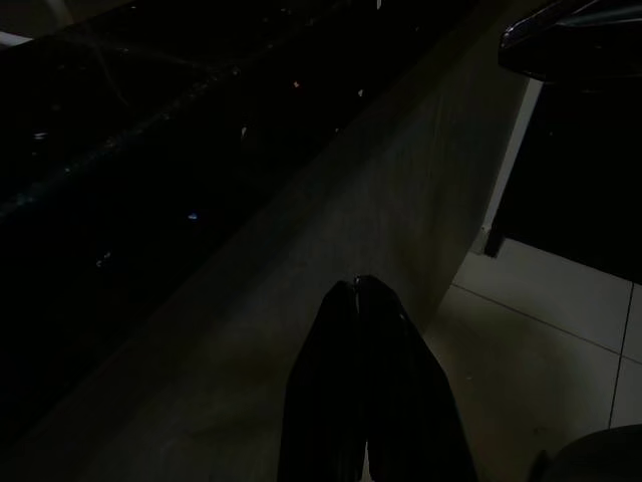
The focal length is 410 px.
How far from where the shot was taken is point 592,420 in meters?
0.804

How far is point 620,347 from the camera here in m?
0.893

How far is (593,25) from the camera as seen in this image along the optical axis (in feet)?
0.403

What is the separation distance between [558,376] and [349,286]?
0.950 meters

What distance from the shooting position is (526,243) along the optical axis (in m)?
1.117

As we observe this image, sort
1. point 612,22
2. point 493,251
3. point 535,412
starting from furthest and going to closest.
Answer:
point 493,251 > point 535,412 > point 612,22

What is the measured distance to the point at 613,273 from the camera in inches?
40.64

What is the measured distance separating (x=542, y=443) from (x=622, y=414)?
0.179m

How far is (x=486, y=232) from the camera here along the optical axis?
1.087m

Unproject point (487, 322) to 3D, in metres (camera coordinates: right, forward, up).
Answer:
(0.384, 0.954, -0.196)

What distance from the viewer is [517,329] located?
0.937 m

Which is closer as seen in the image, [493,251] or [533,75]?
[533,75]

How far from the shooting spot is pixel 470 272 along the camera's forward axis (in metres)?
1.073

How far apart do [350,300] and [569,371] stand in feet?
3.186

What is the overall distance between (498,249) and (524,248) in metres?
0.084

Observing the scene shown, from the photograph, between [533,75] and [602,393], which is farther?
[602,393]

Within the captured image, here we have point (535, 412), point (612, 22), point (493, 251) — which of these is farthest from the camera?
point (493, 251)

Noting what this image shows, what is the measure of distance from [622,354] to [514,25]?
39.66 inches

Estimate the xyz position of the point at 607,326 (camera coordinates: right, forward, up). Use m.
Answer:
(0.652, 0.930, -0.202)

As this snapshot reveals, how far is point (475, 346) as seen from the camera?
91.2 centimetres

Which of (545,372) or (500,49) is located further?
(545,372)

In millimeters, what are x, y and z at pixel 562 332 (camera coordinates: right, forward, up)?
(545, 925, -214)

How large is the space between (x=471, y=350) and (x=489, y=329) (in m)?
0.074
